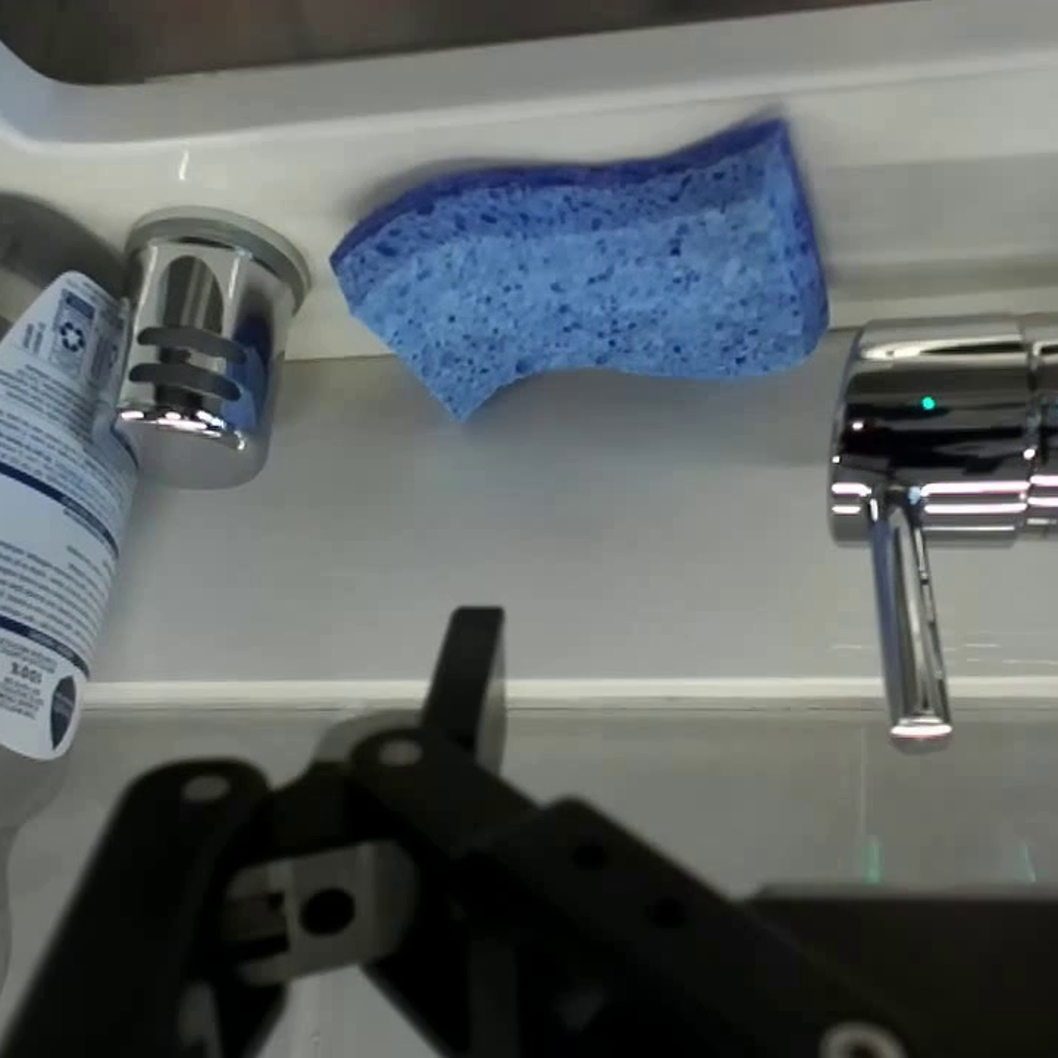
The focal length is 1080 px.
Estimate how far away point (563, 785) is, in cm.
27.4
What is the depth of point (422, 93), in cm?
23.8
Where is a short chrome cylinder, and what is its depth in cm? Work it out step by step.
Position in the image: (204, 353)
Endpoints: (201, 488), (221, 211)
Size in pixels = sqrt((221 - 201)^2 + (488 - 211)^2) = 278 px
Physical size: about 6.9 cm
Distance from the camera = focal length * physical size / size in pixels = 1080 * 6.9 / 278 = 26.8 cm
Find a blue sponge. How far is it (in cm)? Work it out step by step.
Position in the image: (594, 272)
Endpoints: (356, 317), (815, 236)
Size in pixels = sqrt((815 - 356)^2 + (317 - 236)^2) = 466 px
Physical size: about 10.9 cm
Distance from the camera = focal length * physical size / size in pixels = 1080 * 10.9 / 466 = 25.3 cm
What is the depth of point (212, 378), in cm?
25.7
